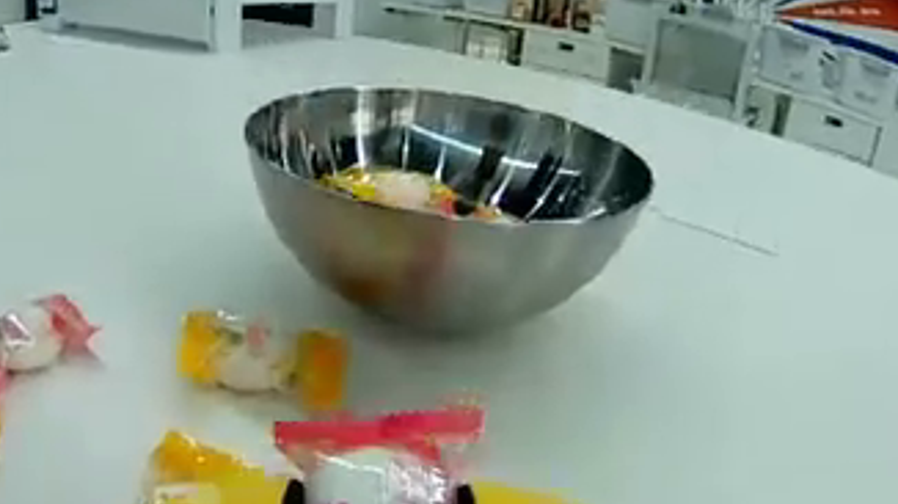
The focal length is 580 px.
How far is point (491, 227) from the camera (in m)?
0.19
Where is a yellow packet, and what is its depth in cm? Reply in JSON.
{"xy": [238, 353], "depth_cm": 22.4}
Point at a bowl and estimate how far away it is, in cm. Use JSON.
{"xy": [428, 271], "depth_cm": 20.9}
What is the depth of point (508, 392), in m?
0.24
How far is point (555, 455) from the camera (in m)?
0.21
